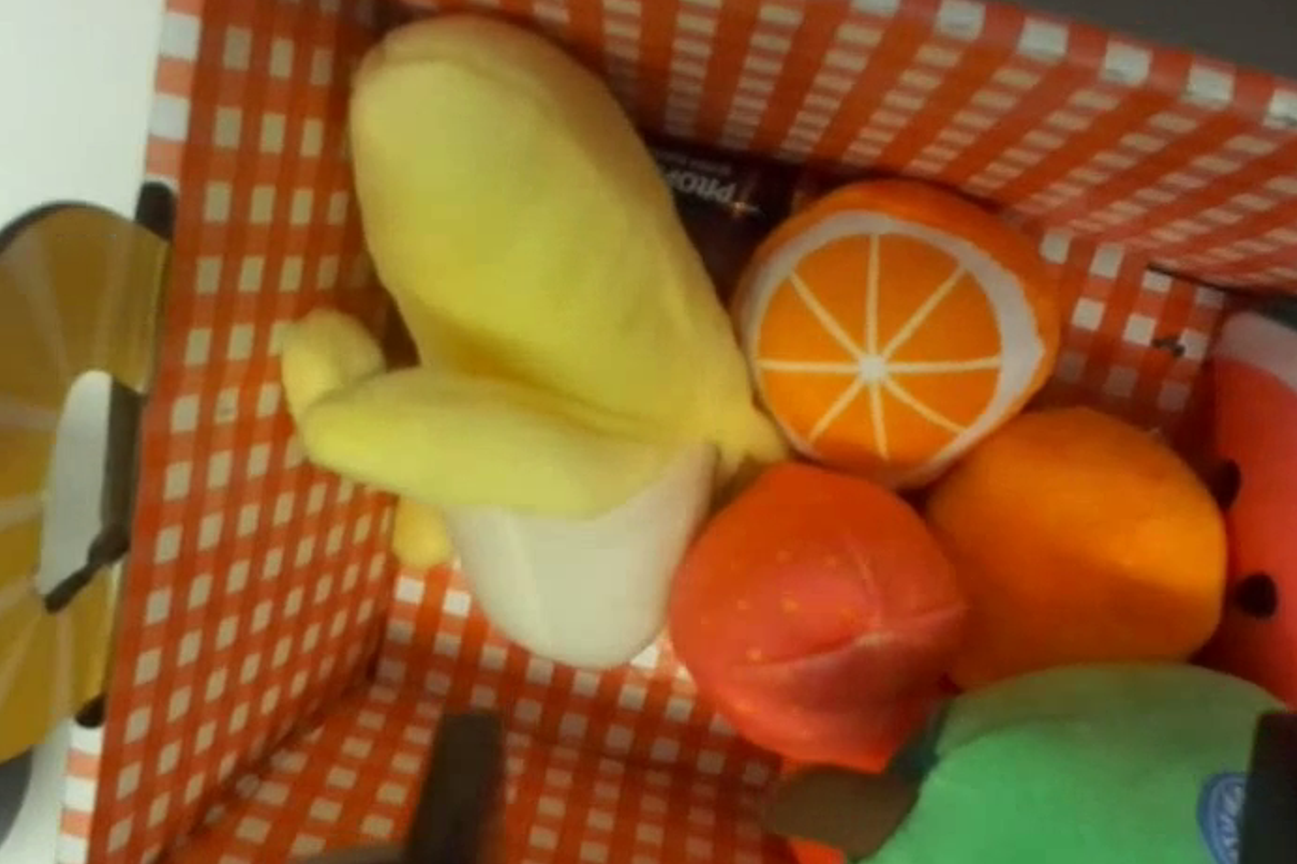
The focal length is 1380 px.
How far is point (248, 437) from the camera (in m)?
0.21
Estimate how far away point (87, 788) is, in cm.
21.3
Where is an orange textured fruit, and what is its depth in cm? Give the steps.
Pixel: (900, 313)
Endpoints: (774, 418), (1009, 229)
Apparent size = sqrt((1009 - 774)^2 + (418 - 229)^2) = 302 px
True size: about 5.0 cm
Distance from the camera = focal length * true size / apparent size = 1380 * 5.0 / 302 = 22.8 cm
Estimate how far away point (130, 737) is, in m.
0.22
